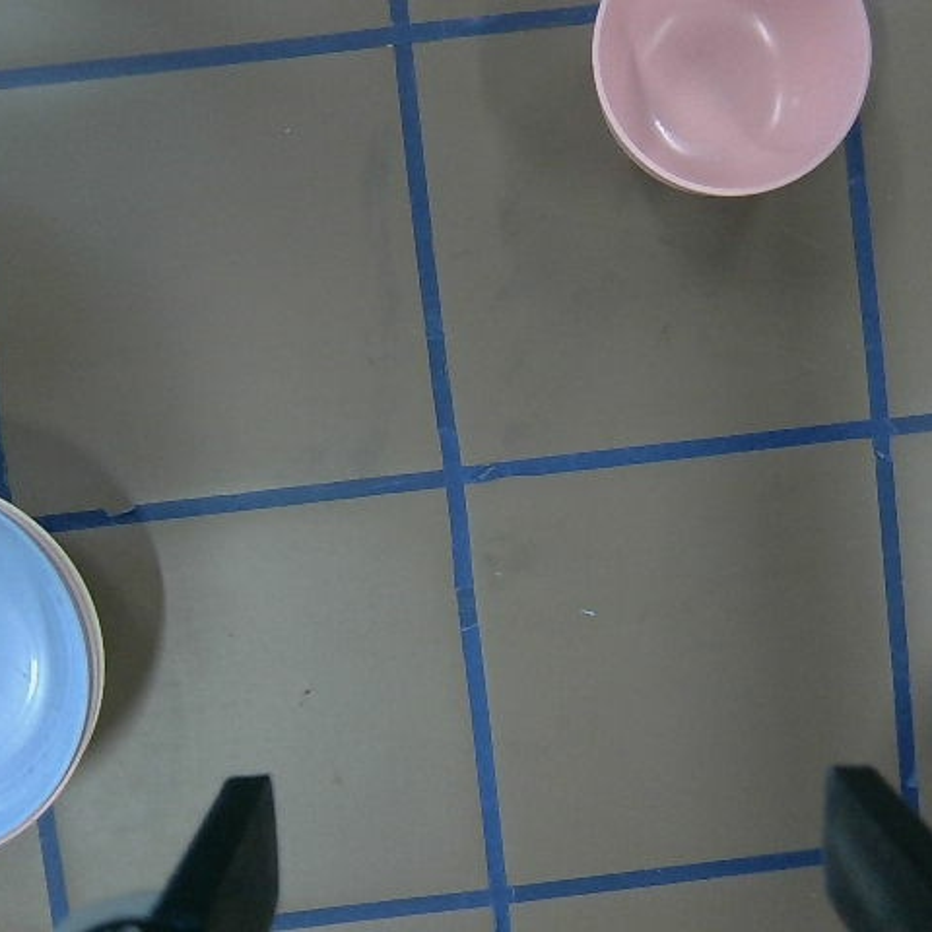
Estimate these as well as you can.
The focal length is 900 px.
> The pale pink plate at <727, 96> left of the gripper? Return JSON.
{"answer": false}
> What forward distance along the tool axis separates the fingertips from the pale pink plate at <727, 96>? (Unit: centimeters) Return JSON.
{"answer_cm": 34.2}
